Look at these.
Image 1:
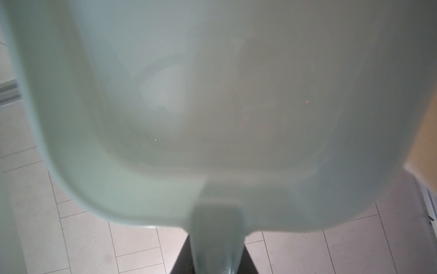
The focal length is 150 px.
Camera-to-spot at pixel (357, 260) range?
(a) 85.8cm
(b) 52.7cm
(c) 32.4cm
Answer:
(c) 32.4cm
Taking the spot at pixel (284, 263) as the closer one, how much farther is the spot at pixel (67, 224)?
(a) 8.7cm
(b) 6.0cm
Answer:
(b) 6.0cm
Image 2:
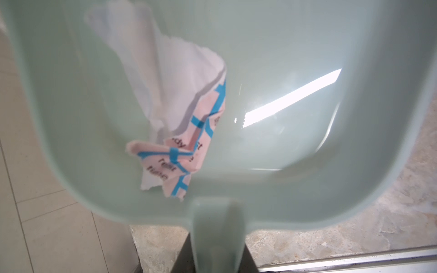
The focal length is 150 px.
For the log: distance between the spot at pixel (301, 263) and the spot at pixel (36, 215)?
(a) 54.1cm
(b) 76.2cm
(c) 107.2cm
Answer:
(a) 54.1cm
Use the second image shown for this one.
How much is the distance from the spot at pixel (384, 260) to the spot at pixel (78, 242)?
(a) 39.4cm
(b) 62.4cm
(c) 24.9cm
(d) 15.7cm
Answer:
(b) 62.4cm
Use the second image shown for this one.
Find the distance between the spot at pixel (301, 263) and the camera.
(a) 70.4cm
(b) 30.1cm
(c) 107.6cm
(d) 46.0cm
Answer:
(b) 30.1cm
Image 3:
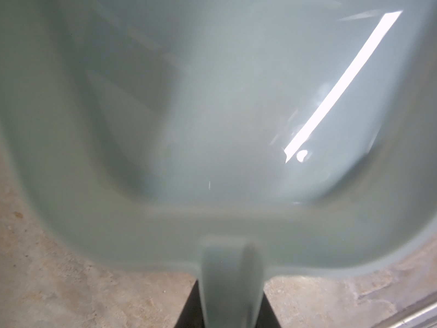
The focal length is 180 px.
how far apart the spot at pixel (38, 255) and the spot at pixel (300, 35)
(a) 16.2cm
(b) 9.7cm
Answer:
(a) 16.2cm
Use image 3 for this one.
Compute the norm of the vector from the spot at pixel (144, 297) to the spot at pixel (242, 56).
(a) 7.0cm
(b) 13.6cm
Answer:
(b) 13.6cm
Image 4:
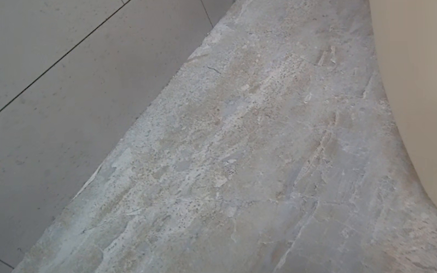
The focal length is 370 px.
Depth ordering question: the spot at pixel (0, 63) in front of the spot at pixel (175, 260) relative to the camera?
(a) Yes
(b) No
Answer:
(b) No
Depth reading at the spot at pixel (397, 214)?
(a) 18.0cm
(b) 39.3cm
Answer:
(a) 18.0cm
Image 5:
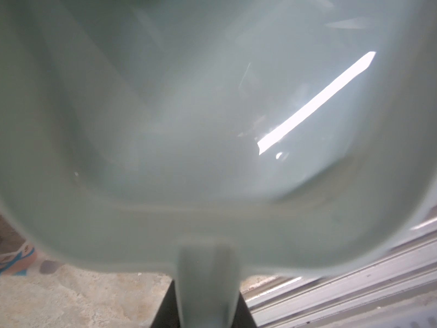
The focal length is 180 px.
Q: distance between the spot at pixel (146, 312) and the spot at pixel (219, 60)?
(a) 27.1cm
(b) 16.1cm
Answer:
(b) 16.1cm
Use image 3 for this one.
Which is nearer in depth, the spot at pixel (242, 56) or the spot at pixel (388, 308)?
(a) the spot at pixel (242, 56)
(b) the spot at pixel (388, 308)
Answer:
(a) the spot at pixel (242, 56)
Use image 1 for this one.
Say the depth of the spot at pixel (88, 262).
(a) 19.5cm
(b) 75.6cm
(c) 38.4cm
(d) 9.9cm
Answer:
(c) 38.4cm
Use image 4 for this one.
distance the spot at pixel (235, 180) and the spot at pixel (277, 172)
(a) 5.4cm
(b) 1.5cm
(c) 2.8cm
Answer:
(c) 2.8cm
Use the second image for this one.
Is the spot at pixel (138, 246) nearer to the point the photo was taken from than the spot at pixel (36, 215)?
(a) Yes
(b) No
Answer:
(b) No
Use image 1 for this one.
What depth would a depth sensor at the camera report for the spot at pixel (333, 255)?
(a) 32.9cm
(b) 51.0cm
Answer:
(a) 32.9cm
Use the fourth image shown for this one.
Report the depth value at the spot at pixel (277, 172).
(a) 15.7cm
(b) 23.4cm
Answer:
(b) 23.4cm
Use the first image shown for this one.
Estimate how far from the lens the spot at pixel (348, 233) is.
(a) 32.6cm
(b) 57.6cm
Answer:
(a) 32.6cm
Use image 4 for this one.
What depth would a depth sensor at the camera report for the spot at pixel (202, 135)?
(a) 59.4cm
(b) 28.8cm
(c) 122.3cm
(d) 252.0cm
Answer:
(b) 28.8cm
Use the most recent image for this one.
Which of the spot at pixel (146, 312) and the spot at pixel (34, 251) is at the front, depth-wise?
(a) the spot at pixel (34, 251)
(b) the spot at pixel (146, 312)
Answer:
(a) the spot at pixel (34, 251)
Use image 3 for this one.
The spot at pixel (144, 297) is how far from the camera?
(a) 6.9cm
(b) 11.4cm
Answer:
(b) 11.4cm
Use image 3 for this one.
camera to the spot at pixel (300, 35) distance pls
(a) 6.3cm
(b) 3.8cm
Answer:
(a) 6.3cm
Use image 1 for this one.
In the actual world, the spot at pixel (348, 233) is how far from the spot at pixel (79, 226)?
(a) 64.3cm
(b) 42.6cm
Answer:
(a) 64.3cm
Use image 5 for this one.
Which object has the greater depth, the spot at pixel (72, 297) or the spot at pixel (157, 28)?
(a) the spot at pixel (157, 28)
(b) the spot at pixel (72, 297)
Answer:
(b) the spot at pixel (72, 297)
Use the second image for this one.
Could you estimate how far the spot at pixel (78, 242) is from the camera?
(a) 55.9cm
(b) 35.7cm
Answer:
(b) 35.7cm
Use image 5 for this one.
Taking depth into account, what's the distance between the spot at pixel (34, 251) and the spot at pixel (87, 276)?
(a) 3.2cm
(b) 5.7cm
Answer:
(a) 3.2cm
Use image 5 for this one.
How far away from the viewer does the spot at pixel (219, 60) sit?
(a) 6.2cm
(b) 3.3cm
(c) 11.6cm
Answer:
(a) 6.2cm
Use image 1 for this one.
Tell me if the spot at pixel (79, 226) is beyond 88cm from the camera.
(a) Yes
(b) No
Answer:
(b) No
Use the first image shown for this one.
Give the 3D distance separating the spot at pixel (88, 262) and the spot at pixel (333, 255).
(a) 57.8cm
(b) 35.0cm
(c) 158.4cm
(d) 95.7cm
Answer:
(a) 57.8cm
